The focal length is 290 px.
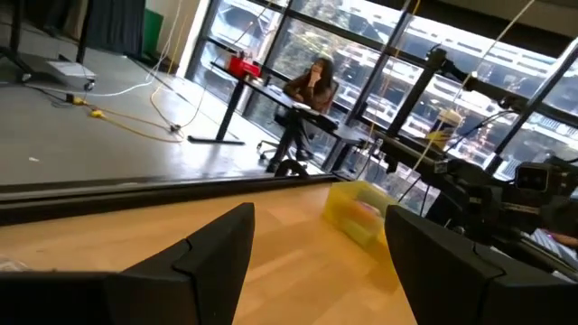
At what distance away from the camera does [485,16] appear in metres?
3.02

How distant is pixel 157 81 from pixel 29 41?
146.3cm

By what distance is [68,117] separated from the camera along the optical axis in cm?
222.3

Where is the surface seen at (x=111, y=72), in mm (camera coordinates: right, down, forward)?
(-2282, -1174, 3667)

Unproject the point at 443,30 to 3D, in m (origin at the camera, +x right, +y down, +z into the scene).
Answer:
(1.683, -1.495, 3.201)

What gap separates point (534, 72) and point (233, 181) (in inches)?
139.31

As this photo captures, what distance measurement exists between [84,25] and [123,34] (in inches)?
56.23

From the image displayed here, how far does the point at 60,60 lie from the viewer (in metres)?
2.81

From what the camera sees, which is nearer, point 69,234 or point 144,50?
point 69,234

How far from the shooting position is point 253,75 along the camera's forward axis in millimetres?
2669

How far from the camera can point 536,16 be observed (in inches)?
108.41

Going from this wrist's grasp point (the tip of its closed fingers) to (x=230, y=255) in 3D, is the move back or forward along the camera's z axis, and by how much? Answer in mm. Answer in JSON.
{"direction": "back", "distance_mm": 30}

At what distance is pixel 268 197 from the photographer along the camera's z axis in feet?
1.84

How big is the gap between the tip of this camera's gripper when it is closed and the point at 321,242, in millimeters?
404

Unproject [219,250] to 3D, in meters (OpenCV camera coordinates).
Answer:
(-0.018, 0.021, 0.071)

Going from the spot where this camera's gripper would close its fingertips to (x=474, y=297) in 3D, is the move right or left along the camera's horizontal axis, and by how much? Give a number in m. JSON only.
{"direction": "right", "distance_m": 0.028}

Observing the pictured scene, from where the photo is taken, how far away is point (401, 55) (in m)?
3.43

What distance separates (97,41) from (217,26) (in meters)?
1.72

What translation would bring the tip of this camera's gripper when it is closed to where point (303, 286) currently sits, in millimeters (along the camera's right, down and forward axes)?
(6, 136, 264)

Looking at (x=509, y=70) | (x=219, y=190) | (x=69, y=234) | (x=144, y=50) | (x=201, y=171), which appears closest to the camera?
(x=69, y=234)

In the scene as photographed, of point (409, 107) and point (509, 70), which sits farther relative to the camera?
point (509, 70)

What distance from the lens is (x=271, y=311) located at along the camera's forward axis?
31.4 centimetres

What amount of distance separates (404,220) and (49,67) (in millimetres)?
3443

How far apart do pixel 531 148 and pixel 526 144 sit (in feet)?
0.17

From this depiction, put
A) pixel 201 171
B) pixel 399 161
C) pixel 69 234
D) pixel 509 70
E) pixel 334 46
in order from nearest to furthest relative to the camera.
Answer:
pixel 69 234 < pixel 399 161 < pixel 201 171 < pixel 509 70 < pixel 334 46

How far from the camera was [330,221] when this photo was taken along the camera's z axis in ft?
1.92

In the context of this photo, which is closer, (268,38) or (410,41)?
(410,41)
